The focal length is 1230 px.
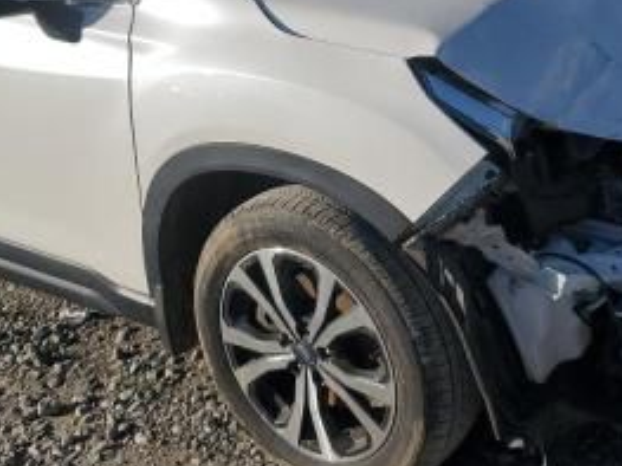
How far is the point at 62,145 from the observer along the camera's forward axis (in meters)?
3.43

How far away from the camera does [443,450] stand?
2.97m

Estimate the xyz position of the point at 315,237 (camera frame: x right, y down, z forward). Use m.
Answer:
(0.01, 0.01, 2.87)

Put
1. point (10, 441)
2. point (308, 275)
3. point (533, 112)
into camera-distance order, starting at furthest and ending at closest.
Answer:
1. point (10, 441)
2. point (308, 275)
3. point (533, 112)

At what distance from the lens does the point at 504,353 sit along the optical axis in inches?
108

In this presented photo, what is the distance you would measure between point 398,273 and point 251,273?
1.62 ft

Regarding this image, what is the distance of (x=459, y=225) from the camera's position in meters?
2.66

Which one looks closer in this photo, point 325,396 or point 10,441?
point 325,396

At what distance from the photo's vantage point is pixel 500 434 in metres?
2.82

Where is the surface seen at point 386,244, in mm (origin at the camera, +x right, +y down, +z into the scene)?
(170, 25, 2783)

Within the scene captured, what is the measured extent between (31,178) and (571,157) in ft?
5.36

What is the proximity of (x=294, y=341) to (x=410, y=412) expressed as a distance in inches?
15.1

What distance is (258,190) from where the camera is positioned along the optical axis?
125 inches

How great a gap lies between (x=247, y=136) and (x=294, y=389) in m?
0.72

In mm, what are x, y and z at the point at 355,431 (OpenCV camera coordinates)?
(114, 500, 3202)

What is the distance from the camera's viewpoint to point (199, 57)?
3016mm

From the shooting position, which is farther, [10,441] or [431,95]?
[10,441]

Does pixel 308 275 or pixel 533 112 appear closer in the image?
pixel 533 112

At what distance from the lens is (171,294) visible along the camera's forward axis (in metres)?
3.36

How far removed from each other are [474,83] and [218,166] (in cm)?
72

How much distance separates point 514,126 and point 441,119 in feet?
0.51

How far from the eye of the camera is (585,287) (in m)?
2.64

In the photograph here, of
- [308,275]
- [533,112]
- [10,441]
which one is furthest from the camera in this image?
[10,441]
